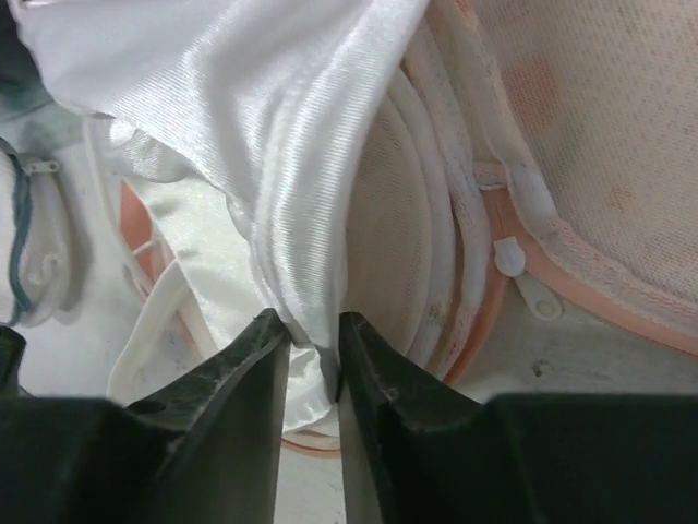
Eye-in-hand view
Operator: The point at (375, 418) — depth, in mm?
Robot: ~65 mm
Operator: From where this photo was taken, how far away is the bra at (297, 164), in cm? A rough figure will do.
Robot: ~12 cm
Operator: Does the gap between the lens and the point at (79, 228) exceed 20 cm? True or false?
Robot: True
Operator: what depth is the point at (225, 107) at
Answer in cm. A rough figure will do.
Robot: ~13 cm
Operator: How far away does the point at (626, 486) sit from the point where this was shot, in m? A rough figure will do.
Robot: ~0.03 m
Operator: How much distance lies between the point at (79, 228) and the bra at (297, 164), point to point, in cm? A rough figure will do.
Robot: ~31 cm
